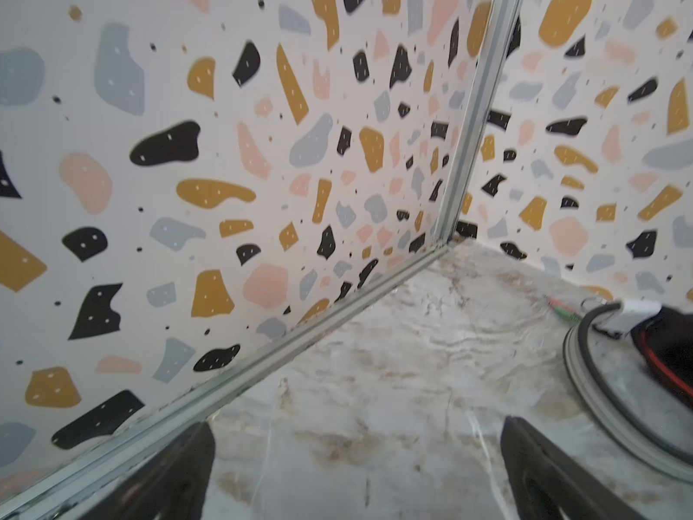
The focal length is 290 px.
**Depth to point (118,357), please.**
9.6 inches

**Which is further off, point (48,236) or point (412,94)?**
Point (412,94)

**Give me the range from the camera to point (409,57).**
14.5 inches

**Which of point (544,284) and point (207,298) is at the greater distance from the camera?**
Point (544,284)

